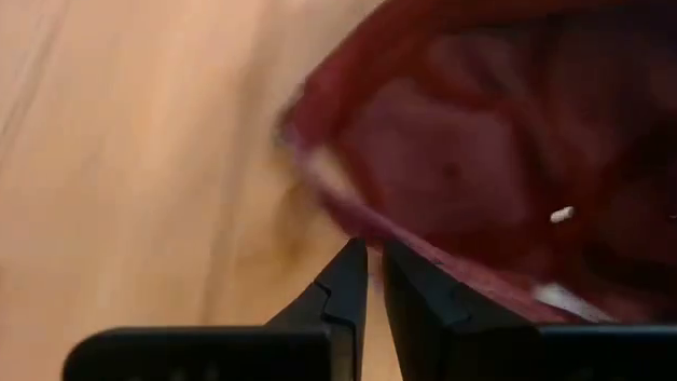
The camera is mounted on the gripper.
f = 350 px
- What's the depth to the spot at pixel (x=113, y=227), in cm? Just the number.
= 13.6
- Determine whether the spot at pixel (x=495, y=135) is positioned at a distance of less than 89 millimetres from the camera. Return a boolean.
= false
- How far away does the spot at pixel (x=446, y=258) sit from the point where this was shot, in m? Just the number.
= 0.155
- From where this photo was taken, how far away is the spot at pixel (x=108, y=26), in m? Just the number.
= 0.151
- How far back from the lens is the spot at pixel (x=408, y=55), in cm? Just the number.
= 17.6
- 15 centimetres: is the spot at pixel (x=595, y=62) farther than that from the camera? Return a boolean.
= true
